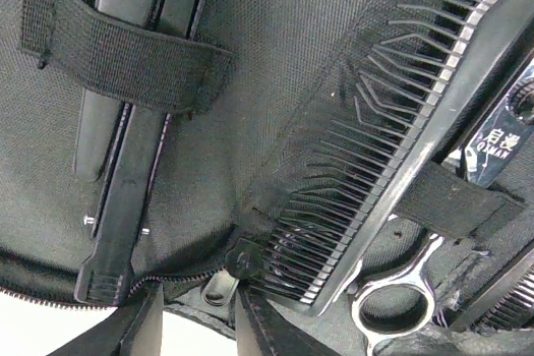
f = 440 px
<question>Tell me the sideways offset of the scissors located at [524, 107] relative to the end effector. [mm] Reply in plain English.</question>
<answer>Around 71 mm to the right.</answer>
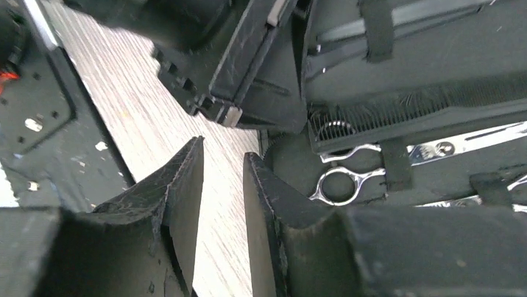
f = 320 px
<question>Tell me the sideways offset of the scissors located at [427, 152] relative to the end effector. [mm] Reply in plain English.</question>
<answer>Around 134 mm to the right.</answer>
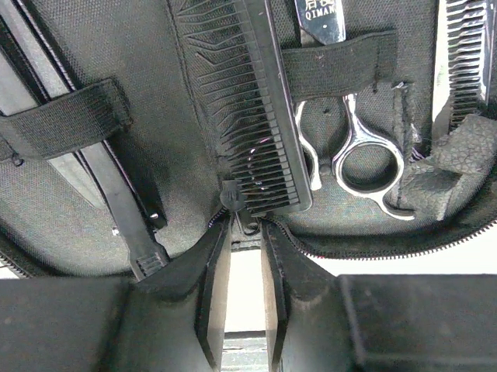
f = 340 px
<question>Tell me the sideways offset of the scissors relative to the end effector. [mm] Reply in plain English.</question>
<answer>Around 25 mm to the right.</answer>
